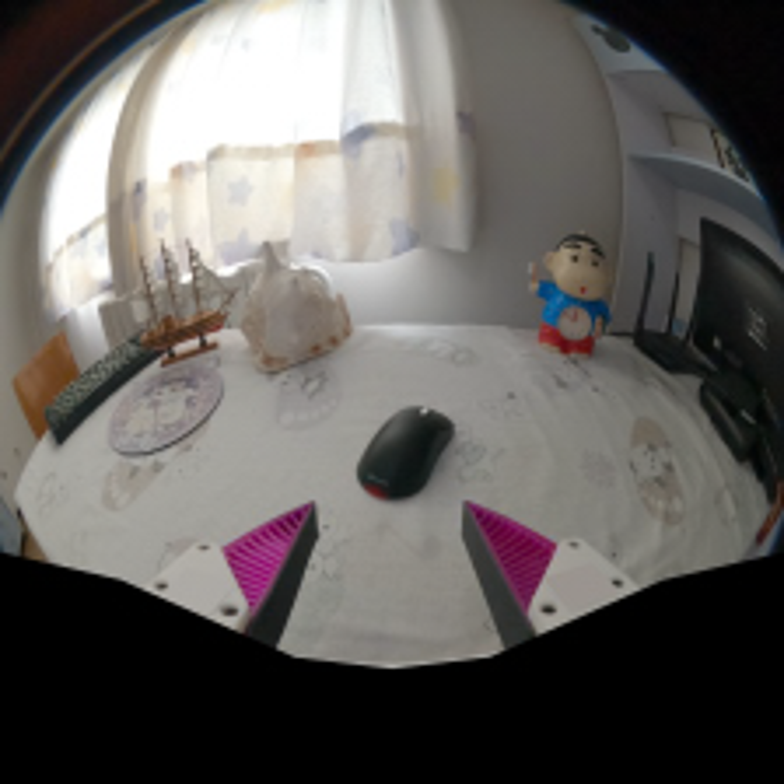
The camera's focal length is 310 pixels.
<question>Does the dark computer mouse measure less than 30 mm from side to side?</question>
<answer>No.</answer>
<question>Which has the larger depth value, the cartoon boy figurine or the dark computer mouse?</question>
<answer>The cartoon boy figurine.</answer>
